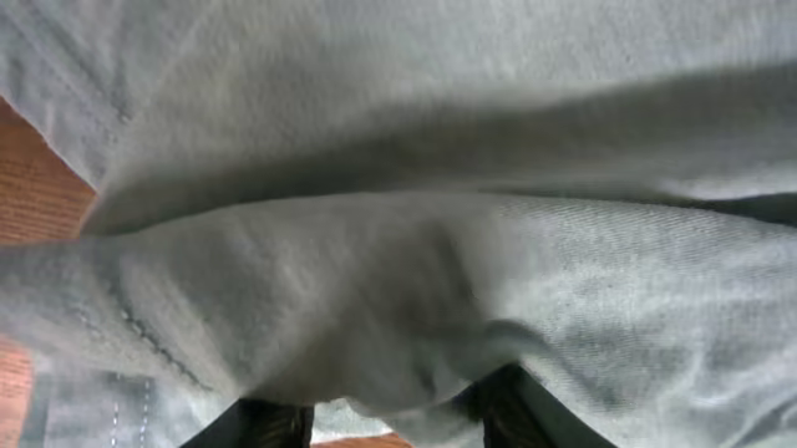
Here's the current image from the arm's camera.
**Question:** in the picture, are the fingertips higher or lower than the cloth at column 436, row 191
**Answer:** In the picture, the fingertips appear lower than the cloth at column 436, row 191.

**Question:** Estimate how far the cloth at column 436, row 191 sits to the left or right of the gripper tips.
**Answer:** Something like 1.0 cm to the right.

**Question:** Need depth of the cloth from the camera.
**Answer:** I'd say 10.1 cm.

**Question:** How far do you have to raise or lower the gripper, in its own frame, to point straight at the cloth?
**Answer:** The cloth is 3.5 cm up.

